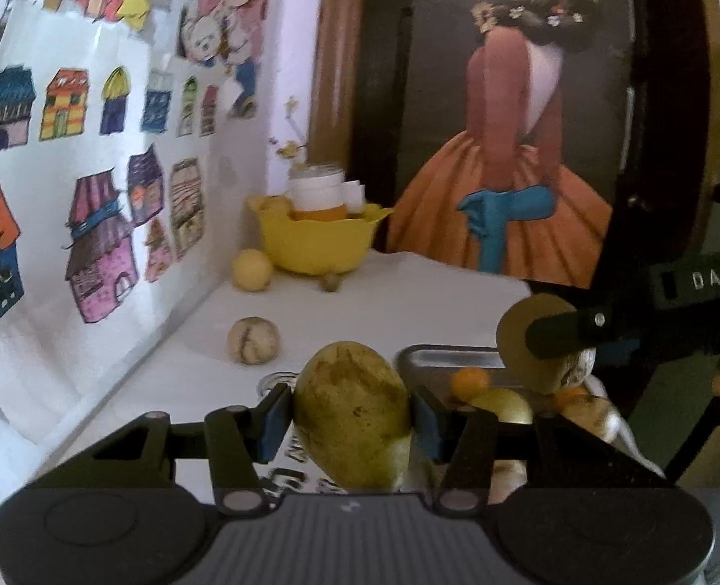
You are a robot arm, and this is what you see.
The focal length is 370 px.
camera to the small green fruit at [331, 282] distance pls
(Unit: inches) 20.0
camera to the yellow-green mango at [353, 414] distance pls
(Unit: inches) 5.2
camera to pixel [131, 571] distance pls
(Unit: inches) 1.3
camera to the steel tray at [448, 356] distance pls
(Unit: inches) 14.8
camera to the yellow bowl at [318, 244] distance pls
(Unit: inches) 19.7
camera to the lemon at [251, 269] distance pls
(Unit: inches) 18.5
